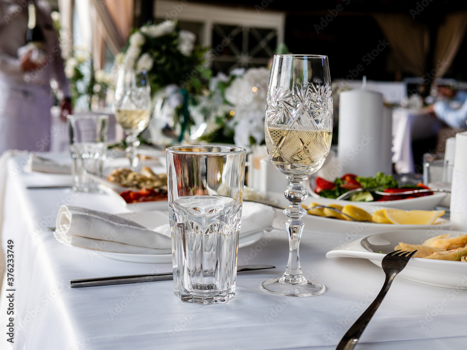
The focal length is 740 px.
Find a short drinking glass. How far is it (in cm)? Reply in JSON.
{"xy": [205, 220], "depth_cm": 65.5}
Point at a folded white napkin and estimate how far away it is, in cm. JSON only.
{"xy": [132, 232], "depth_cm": 72.3}
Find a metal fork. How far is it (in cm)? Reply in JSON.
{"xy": [384, 193], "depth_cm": 96.9}
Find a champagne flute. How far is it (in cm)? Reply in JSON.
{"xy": [298, 148], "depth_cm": 68.7}
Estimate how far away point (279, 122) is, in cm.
69.5
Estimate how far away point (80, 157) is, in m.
1.142
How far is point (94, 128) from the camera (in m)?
1.138
